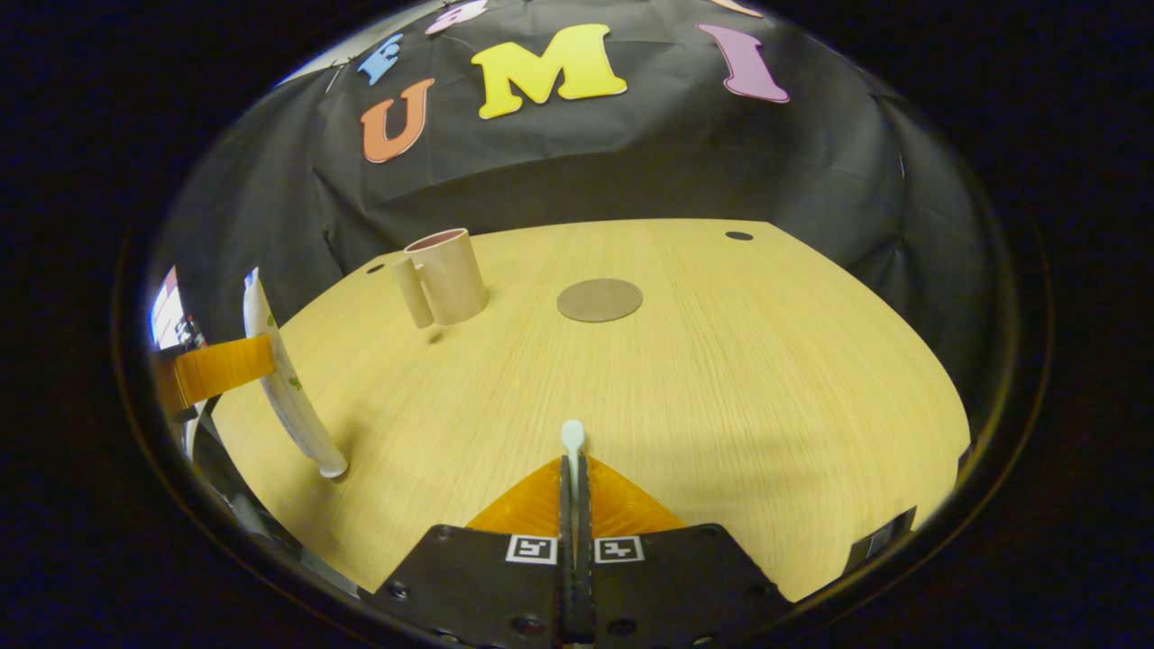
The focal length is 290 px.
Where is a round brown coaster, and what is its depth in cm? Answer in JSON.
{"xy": [599, 299], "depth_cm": 32.6}
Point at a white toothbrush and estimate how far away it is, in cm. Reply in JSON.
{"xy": [572, 436], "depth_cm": 16.0}
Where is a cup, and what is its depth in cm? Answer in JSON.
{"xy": [445, 275], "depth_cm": 28.1}
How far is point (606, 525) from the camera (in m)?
0.082
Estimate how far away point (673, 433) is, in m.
0.168
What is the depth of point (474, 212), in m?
0.661
